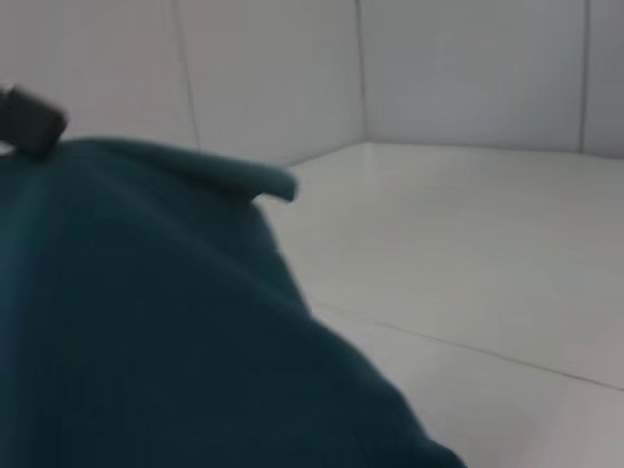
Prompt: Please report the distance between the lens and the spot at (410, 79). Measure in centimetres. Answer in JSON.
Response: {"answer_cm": 105.4}

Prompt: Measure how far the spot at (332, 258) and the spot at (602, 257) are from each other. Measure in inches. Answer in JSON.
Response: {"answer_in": 9.4}

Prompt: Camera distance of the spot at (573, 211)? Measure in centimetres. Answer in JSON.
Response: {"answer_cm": 65.2}

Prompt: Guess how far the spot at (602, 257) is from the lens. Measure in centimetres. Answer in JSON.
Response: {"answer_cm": 52.2}

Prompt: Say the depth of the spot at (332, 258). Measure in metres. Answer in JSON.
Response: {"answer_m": 0.575}

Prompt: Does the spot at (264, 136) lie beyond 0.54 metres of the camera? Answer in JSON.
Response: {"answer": true}

